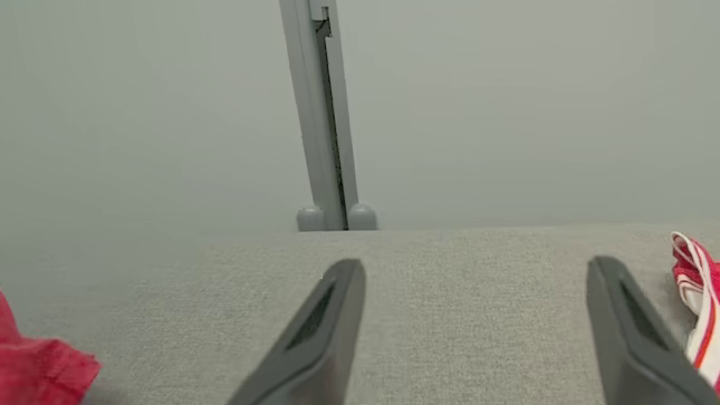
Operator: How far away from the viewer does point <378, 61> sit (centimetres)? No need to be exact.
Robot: It's about 72 cm away.
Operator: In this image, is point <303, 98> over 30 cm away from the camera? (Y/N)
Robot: Y
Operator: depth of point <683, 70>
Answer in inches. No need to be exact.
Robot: I'd say 26 in.
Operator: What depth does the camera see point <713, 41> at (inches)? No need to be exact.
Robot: Maybe 25 in.
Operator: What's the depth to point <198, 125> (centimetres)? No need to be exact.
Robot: Maybe 80 cm.
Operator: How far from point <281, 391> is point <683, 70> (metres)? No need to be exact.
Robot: Approximately 0.76 m.
